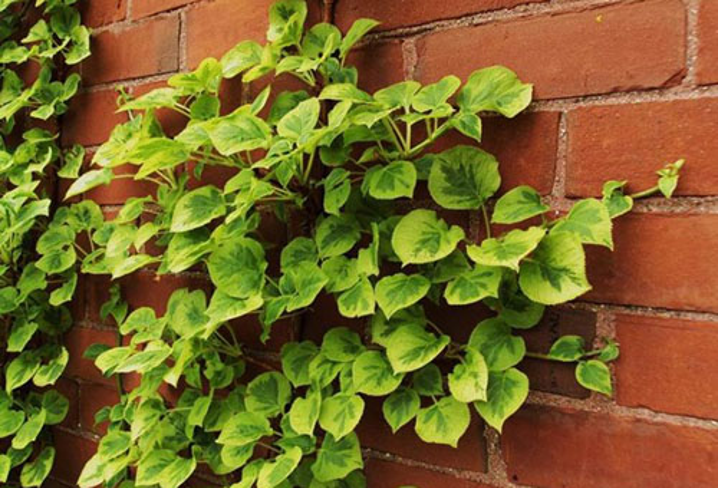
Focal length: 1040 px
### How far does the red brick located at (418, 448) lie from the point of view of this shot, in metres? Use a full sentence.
Measured from the camera, the red brick located at (418, 448) is 0.999 metres away.

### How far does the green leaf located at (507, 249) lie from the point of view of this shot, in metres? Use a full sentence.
Measured from the camera, the green leaf located at (507, 249) is 0.879 metres away.

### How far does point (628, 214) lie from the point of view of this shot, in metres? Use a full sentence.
Measured from the camera, point (628, 214) is 0.890 metres away.

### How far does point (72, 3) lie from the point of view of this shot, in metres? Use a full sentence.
Measured from the camera, point (72, 3) is 1.234 metres away.

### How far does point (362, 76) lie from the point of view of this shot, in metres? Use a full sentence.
Measured from the camera, point (362, 76) is 1.021 metres away.

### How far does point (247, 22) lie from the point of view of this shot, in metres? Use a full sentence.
Measured from the camera, point (247, 22) is 1.091 metres away.

